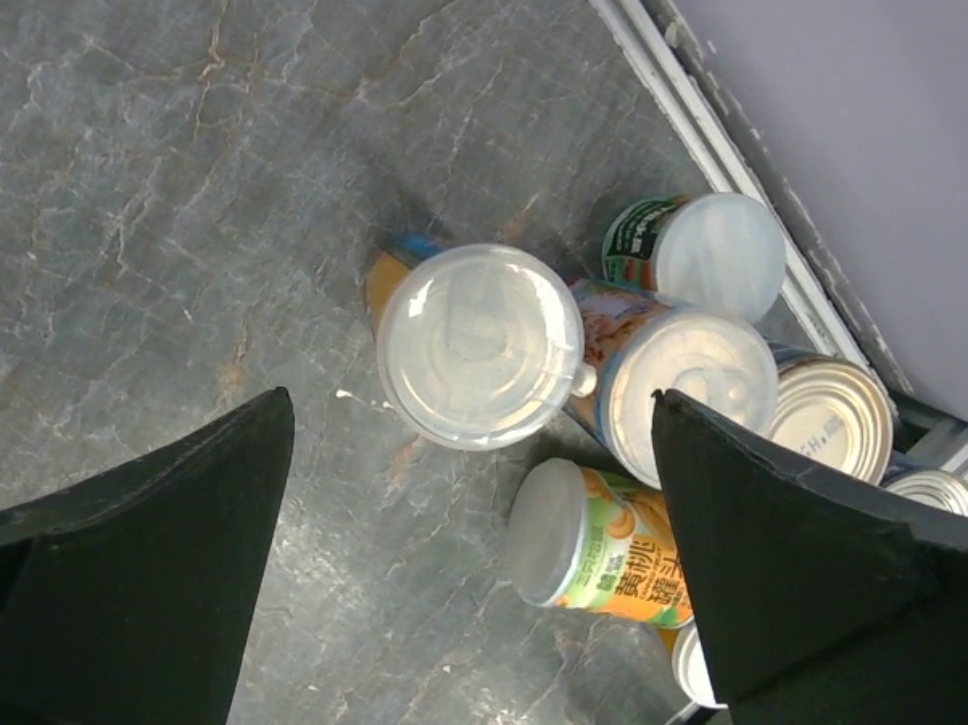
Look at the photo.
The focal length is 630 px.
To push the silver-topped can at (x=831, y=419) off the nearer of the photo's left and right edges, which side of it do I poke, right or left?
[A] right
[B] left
B
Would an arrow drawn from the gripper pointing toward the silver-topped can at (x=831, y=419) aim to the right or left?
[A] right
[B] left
A
